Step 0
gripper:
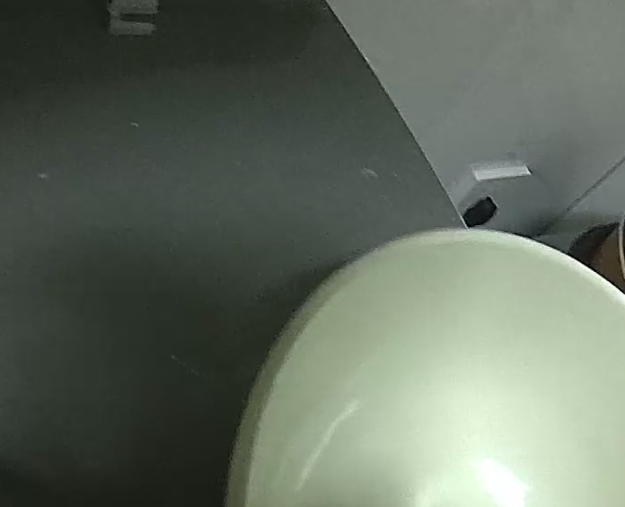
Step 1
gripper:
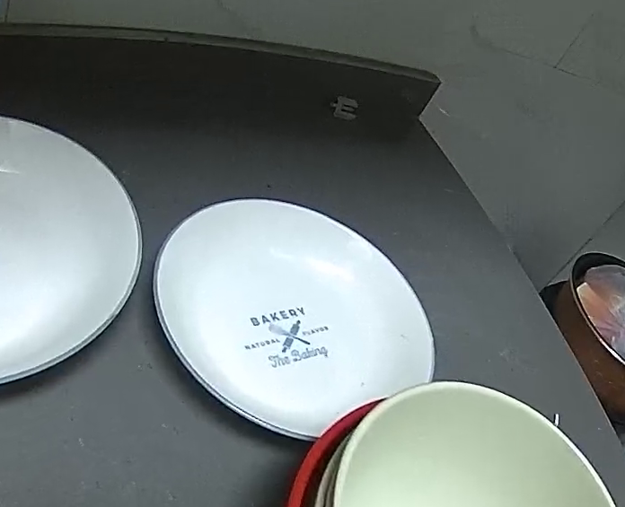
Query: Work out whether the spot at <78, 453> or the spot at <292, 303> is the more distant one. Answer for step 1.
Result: spot at <292, 303>
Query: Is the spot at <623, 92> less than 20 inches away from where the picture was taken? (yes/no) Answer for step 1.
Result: No
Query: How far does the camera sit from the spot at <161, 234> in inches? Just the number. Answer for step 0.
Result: 8.5
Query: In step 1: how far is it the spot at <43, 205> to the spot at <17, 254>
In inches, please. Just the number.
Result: 1.4
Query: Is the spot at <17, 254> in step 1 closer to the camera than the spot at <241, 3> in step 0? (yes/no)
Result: No
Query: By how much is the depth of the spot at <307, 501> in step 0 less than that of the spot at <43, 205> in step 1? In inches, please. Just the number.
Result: 7.6
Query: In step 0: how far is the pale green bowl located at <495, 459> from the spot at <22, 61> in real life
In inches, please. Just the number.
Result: 8.6
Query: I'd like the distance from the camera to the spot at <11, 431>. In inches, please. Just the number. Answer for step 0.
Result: 6.5
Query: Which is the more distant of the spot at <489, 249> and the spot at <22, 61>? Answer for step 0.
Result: spot at <22, 61>
